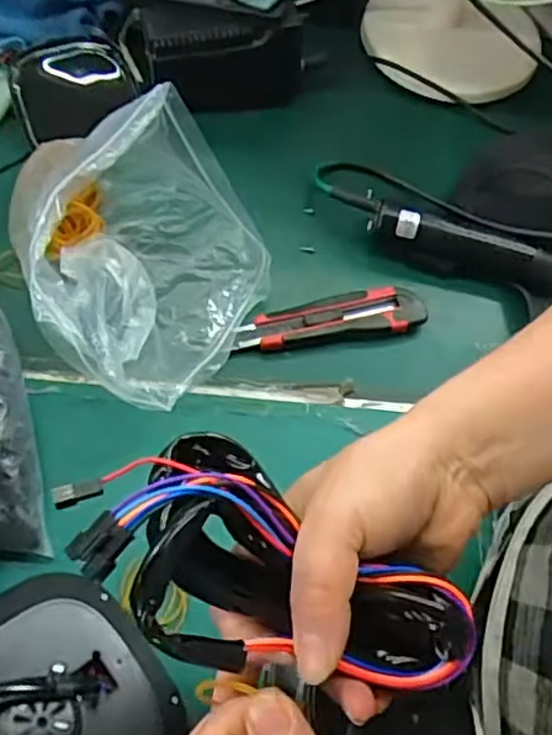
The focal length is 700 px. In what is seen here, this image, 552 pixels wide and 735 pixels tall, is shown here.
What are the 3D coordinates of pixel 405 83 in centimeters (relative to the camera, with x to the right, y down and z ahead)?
(13.3, -29.1, 71.2)

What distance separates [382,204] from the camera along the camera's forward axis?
604mm

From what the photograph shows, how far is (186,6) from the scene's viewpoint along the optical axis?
62.4 centimetres

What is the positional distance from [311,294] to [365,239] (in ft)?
0.22

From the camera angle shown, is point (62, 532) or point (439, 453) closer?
point (439, 453)

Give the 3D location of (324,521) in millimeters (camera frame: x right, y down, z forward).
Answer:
(18, 57, 265)

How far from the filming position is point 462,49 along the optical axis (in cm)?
73.5

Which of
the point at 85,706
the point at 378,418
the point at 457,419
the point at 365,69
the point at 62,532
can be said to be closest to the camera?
the point at 457,419

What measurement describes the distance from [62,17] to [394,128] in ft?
1.12

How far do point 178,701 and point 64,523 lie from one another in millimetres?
139

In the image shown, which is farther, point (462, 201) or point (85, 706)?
point (462, 201)

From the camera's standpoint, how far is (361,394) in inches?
21.49

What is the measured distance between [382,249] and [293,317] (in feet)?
0.37

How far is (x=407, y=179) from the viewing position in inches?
25.65

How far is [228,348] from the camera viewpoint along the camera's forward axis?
552 millimetres

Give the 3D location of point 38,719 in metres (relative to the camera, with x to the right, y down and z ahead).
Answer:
(-0.123, 0.181, 0.363)

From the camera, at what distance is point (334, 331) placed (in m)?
0.56

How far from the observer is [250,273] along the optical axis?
1.884 ft

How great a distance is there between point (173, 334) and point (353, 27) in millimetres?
469

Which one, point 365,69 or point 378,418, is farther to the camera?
point 365,69

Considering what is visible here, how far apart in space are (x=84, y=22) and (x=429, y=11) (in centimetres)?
36.8

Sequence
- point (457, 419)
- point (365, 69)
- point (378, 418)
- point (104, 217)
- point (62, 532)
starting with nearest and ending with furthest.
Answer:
point (457, 419) → point (62, 532) → point (378, 418) → point (104, 217) → point (365, 69)

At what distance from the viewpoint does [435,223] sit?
0.60 m
